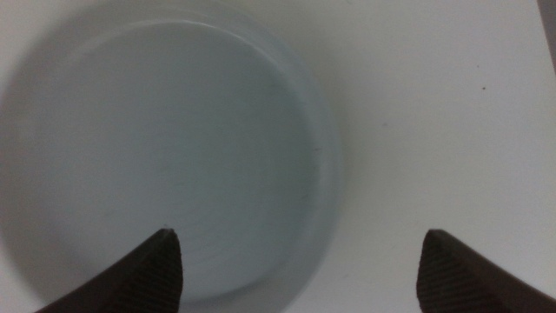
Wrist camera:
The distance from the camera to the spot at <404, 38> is 8.1 inches.
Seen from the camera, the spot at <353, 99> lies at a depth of 8.2 inches.
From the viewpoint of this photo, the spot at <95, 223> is 9.0 inches away.
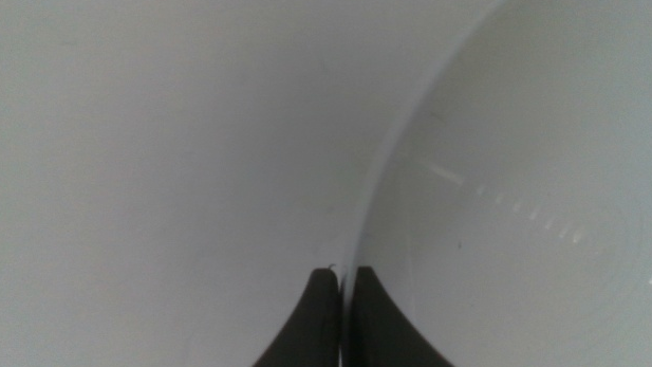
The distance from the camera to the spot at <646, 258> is 6.1 inches.
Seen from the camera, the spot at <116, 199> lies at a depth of 8.6 inches.
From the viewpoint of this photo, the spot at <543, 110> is 5.7 inches away.
